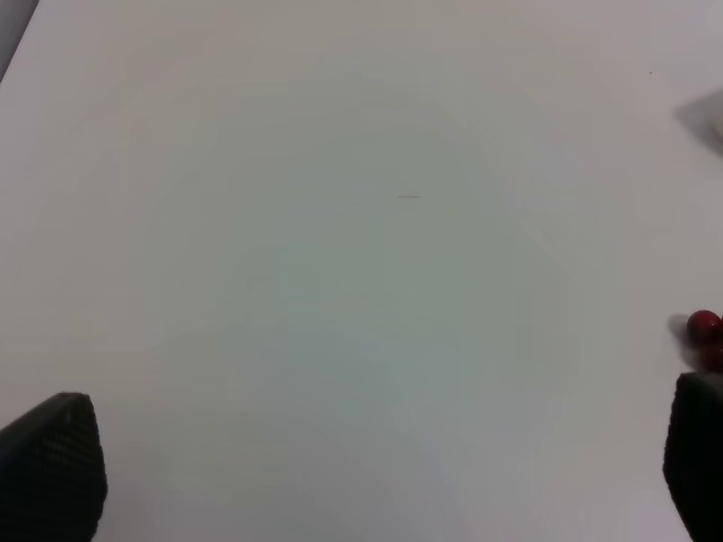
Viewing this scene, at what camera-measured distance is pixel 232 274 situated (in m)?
0.419

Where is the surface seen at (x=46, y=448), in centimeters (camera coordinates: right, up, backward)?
(-4.6, -2.6, -10.1)

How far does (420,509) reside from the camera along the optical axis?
350 millimetres

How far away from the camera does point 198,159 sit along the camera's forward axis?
46.6 centimetres

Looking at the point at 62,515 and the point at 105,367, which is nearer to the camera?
the point at 62,515

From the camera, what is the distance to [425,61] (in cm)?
53.4

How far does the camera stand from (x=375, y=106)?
504mm

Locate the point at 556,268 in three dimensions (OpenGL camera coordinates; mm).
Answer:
(121, 3, -436)

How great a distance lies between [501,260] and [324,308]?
117 millimetres

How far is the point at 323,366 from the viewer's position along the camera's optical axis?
390 mm

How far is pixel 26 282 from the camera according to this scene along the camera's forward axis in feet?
1.335

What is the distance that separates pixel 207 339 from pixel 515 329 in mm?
180

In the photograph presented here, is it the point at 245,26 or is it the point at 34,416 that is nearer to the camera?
the point at 34,416

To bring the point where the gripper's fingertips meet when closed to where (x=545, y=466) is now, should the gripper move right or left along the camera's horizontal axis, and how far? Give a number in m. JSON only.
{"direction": "right", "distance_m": 0.091}

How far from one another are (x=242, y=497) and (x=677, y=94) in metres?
0.430

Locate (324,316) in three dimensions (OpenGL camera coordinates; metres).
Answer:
(-0.024, -0.026, -0.407)

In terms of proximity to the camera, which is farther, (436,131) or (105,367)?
(436,131)

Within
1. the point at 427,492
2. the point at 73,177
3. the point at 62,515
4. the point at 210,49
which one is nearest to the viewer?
the point at 62,515

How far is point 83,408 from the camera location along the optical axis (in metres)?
0.114

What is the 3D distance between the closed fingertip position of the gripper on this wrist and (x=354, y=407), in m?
0.262

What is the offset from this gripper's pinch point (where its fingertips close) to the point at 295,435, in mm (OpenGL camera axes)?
(-41, -59, -247)

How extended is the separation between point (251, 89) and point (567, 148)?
0.761ft

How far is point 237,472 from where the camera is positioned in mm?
355

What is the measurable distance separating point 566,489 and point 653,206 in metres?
0.211

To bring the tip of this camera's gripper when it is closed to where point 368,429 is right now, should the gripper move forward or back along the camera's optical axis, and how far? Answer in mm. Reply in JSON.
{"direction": "forward", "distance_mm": 251}

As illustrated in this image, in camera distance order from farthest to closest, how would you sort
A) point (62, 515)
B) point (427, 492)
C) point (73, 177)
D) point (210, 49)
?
1. point (210, 49)
2. point (73, 177)
3. point (427, 492)
4. point (62, 515)

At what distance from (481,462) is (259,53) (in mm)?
343
